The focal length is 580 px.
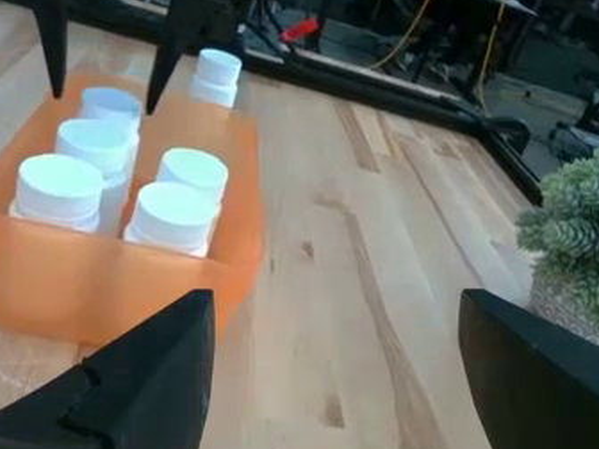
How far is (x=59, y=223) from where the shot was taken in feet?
0.831

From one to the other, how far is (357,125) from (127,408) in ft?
2.072

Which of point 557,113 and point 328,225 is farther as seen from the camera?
point 557,113

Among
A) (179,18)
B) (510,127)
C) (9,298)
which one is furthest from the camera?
(510,127)

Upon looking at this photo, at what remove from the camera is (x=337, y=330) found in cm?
34.9

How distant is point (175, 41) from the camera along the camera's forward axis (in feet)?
1.048

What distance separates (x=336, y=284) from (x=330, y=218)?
0.291 ft

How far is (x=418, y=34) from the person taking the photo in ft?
11.821

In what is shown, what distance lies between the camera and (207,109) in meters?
0.399

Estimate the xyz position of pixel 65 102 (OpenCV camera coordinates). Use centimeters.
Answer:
(-14.4, -7.5, 35.4)

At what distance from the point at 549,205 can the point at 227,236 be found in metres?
0.208

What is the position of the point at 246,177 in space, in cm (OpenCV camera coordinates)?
(-3.2, -2.9, 35.4)

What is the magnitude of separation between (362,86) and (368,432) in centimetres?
55.0

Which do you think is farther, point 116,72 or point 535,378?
point 116,72

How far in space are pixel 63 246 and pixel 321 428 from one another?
0.148 metres

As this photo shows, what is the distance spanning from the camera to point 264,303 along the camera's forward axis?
1.143 ft

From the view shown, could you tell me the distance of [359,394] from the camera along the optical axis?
310 millimetres

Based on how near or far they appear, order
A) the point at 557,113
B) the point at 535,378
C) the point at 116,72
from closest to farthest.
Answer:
the point at 535,378
the point at 116,72
the point at 557,113

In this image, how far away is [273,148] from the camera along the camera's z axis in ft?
1.800

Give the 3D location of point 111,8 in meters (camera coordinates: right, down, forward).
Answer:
(-0.223, -0.257, 0.681)

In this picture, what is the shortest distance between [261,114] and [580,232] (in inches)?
13.91

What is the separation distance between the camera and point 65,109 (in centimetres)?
35.3
